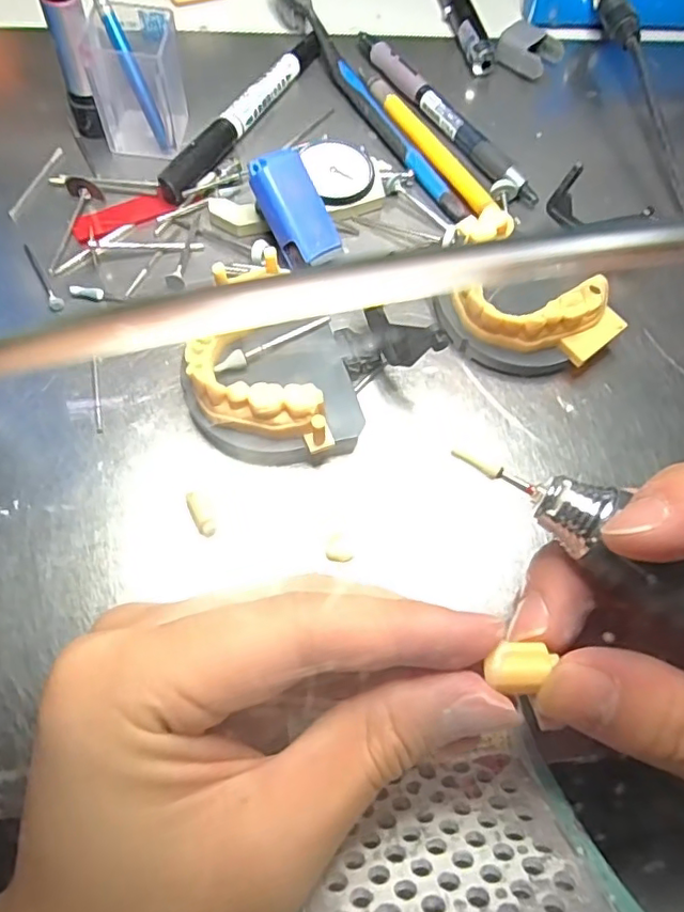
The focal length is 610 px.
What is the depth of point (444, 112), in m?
0.299
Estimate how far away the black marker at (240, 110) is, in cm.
29.6
